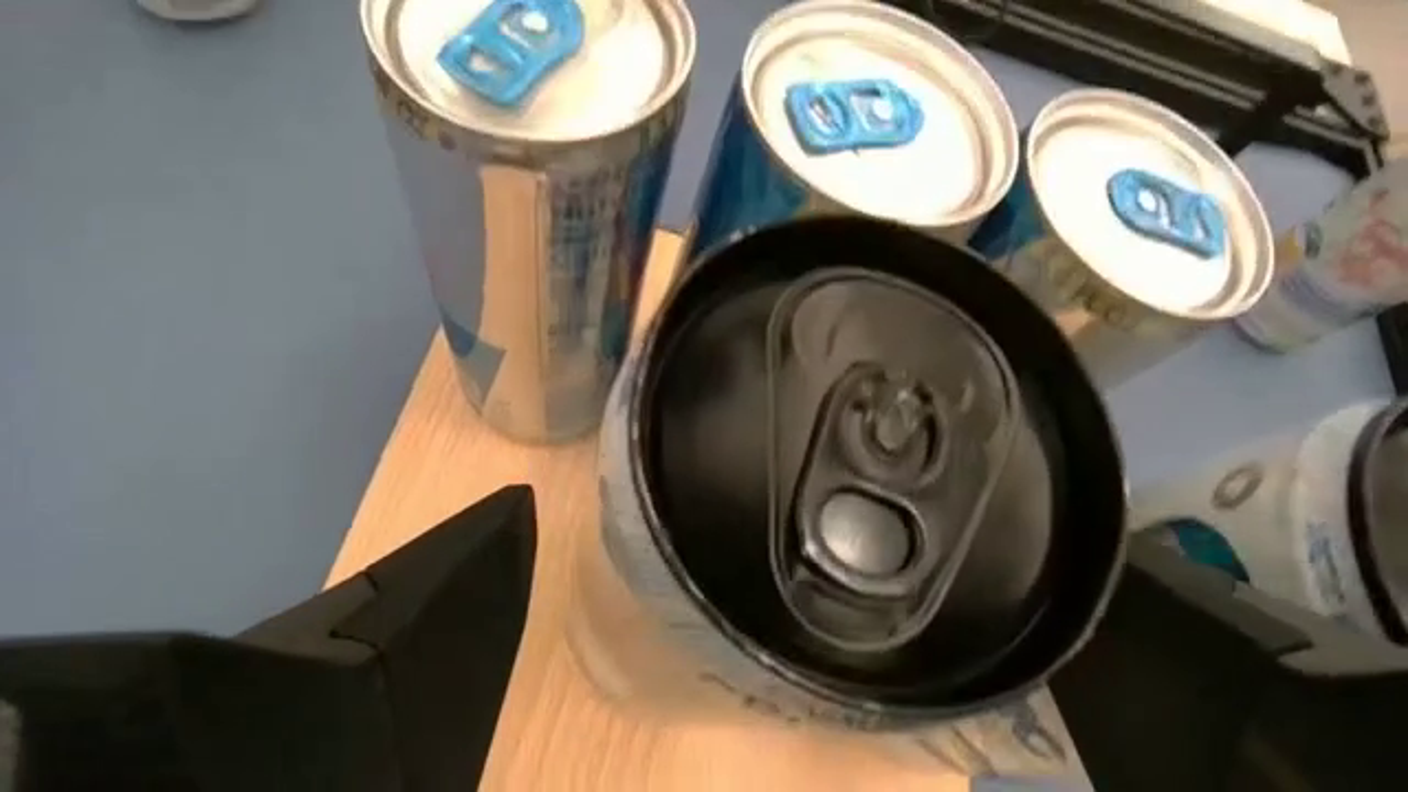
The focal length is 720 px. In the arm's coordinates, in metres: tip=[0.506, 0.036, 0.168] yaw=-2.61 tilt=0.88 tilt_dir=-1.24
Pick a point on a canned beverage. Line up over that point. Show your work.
Canned beverage: at (881, 441)
Going straight down, the gripper lands at: (784, 524)
Error right in the image ≈ 0.001 m
Error up in the image ≈ -0.002 m
Image right, in the arm's axes = (cos(yaw), sin(yaw)) = (cos(-2.61), sin(-2.61)) = (-0.862, -0.507)
Image up, in the arm's axes = (-sin(yaw), cos(yaw)) = (0.507, -0.862)
Move = error right × image right + error up × image up = 0.001 × (-0.862, -0.507) + (-0.002) × (0.507, -0.862) = (-0.002, 0.001) m
Goal = tip + move = (0.506, 0.036) + (-0.002, 0.001) = (0.504, 0.037) m
Length of the move = √((-0.002)² + 0.001²) = 0.002 m
Lined up before moving (within 0.02 m)? 0.002 < 0.02, so yes
